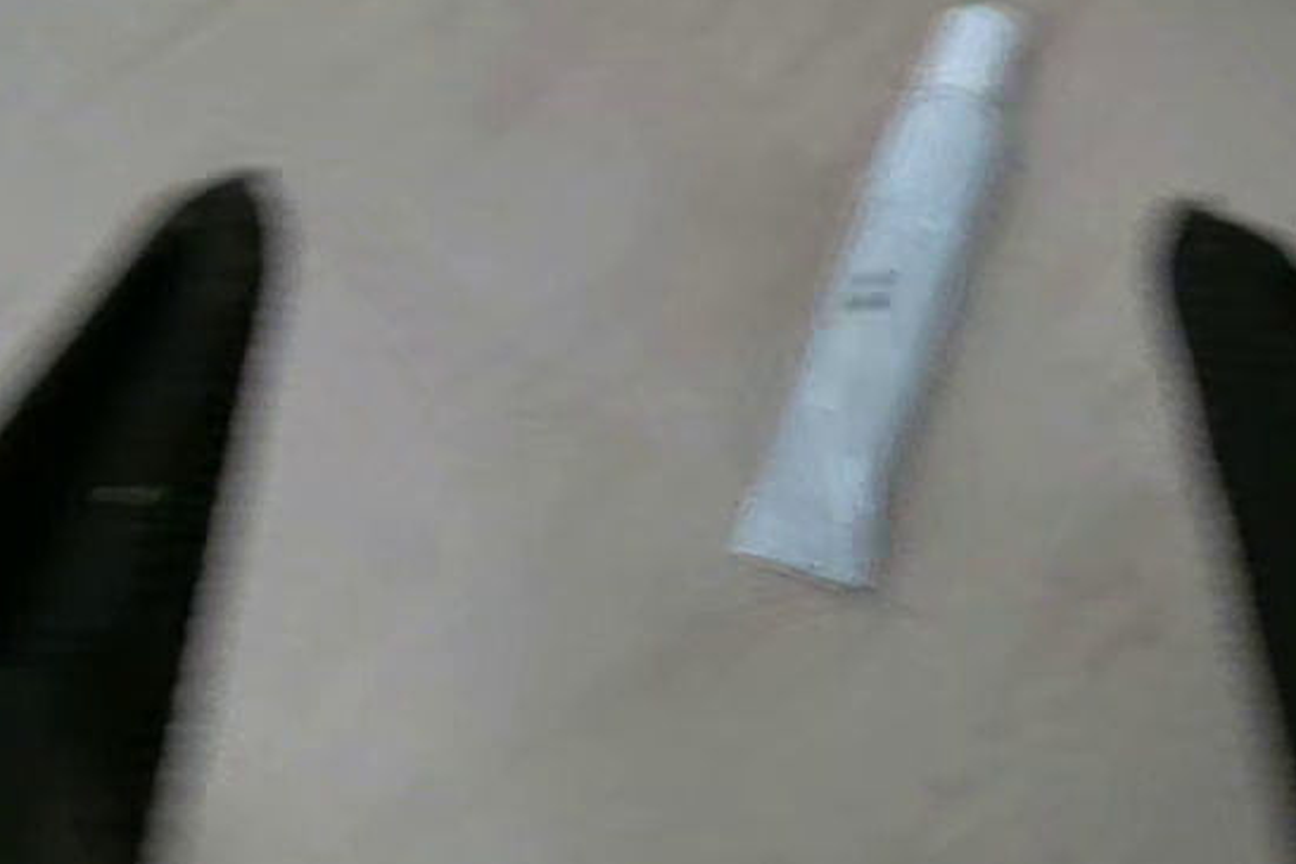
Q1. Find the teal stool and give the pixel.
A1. There isn't a teal stool in this view.

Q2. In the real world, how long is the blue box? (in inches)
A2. The camera can't see the blue box from here.

Q3. From this photo, how wide is the tube? (in inches)
A3. 0.6 inches.

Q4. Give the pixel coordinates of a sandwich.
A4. I don't see a sandwich.

